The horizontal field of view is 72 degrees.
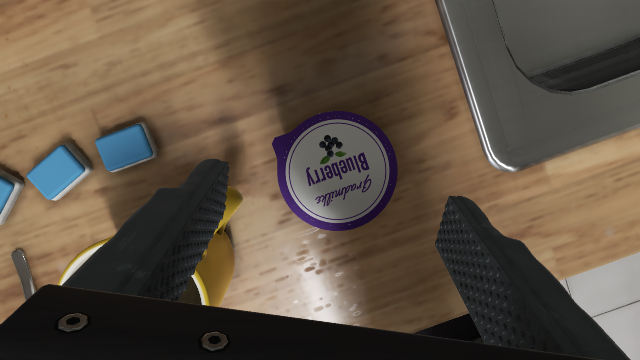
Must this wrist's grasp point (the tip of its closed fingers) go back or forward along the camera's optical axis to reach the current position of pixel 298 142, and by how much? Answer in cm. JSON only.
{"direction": "forward", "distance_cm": 6.4}

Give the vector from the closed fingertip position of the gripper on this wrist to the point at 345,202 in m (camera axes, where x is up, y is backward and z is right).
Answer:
(-0.003, -0.068, 0.008)

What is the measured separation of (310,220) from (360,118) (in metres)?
0.065

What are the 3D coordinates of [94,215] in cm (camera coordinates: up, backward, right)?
(-2.6, -31.8, -16.2)

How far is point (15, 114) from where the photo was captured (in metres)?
0.310

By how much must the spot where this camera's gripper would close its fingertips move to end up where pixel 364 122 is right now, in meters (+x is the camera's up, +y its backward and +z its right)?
(0.043, -0.064, 0.019)

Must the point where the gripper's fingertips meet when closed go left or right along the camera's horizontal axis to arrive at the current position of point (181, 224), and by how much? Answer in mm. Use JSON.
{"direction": "left", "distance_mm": 45}

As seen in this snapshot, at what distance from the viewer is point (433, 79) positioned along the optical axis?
0.314 metres

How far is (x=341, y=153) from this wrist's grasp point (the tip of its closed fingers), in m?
0.070

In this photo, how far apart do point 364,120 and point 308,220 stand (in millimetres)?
65

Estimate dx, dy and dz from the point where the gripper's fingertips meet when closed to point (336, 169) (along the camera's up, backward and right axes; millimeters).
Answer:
(16, -66, 3)

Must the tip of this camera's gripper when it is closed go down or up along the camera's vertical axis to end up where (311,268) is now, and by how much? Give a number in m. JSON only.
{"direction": "down", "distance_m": 0.055}

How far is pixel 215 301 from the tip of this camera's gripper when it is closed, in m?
0.105

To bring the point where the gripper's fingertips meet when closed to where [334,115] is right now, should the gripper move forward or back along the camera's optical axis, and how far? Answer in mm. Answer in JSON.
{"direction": "forward", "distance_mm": 63}

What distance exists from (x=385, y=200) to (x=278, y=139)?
0.231ft

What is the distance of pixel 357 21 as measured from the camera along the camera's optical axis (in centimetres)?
30.9

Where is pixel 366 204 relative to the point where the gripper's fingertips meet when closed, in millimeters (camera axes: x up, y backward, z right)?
(-4, -69, 20)

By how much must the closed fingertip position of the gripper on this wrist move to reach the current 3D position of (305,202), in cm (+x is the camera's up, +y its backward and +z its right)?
(-0.3, -6.8, -1.5)

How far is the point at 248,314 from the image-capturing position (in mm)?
73

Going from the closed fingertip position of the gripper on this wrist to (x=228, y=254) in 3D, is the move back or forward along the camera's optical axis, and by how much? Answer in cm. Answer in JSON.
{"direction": "forward", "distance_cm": 11.4}
